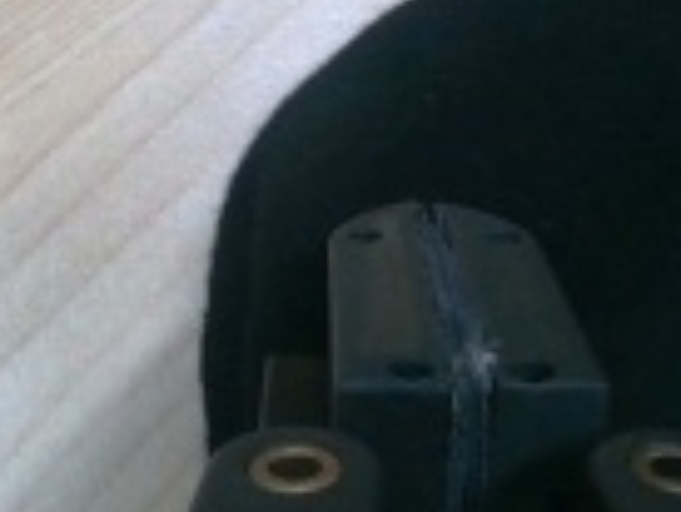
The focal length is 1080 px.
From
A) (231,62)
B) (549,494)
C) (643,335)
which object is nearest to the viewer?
(549,494)

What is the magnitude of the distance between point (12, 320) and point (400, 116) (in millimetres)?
52

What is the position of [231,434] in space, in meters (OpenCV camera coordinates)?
(-0.012, 0.020, 0.123)

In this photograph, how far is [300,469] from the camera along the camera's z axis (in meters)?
0.076

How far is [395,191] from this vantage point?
0.124 meters

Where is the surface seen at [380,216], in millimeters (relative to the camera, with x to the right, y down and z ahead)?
(4, -4, 110)

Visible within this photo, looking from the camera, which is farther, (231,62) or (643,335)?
(231,62)

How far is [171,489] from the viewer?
12.1cm

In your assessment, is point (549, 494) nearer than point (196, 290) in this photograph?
Yes

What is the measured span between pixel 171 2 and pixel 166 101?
0.016m

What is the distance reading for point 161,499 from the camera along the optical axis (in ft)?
0.394

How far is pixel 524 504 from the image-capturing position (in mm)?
81

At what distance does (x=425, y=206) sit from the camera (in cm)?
11.4

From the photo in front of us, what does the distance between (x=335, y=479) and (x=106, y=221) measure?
0.069 meters

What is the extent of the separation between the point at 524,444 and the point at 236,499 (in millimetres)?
23

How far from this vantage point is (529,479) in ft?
0.265

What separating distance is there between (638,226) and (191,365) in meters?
0.054

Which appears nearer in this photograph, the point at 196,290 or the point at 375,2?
the point at 196,290

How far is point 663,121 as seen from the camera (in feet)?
0.454

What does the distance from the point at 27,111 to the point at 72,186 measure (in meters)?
0.012

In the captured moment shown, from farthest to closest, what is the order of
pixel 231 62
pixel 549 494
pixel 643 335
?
pixel 231 62, pixel 643 335, pixel 549 494

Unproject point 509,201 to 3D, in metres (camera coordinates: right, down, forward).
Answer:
(0.020, -0.006, 0.125)

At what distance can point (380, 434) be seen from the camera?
0.081 meters
